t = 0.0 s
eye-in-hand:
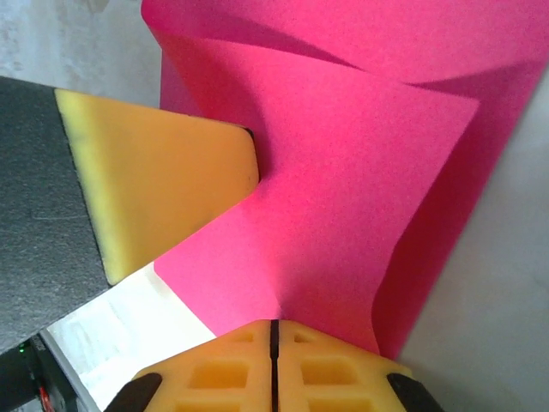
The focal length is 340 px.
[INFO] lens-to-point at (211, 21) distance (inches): 3
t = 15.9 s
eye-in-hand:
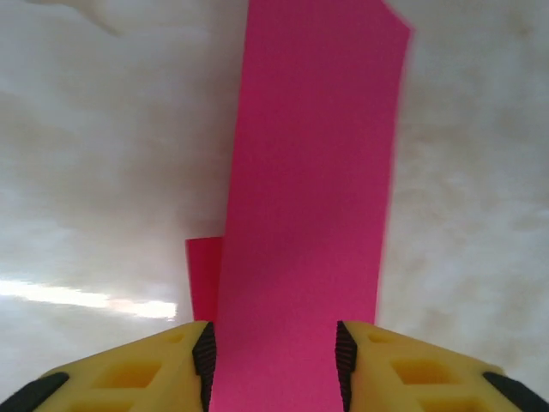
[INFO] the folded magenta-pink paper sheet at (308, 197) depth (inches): 6
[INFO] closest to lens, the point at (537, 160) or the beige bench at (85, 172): beige bench at (85, 172)
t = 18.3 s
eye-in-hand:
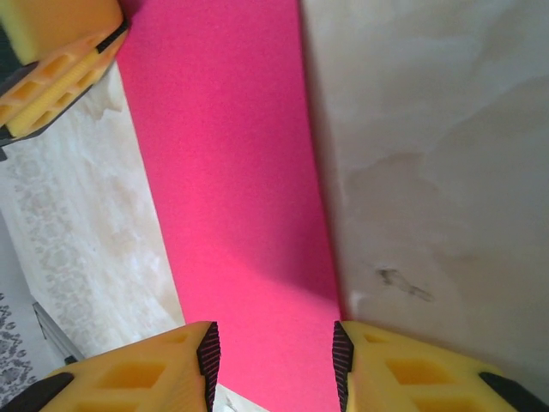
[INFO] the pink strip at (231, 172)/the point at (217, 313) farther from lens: point at (217, 313)
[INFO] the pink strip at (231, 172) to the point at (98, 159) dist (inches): 5
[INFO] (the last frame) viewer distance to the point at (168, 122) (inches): 5
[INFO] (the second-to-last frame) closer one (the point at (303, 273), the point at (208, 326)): point at (208, 326)
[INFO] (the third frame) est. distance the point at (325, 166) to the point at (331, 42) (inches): 1
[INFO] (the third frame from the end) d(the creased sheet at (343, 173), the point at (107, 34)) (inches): 4
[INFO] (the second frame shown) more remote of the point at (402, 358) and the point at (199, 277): point at (199, 277)
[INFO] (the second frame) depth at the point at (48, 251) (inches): 5
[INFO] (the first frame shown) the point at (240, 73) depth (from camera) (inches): 3
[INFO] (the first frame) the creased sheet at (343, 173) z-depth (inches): 3
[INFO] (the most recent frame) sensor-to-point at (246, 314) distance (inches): 5
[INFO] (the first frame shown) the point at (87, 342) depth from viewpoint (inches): 10
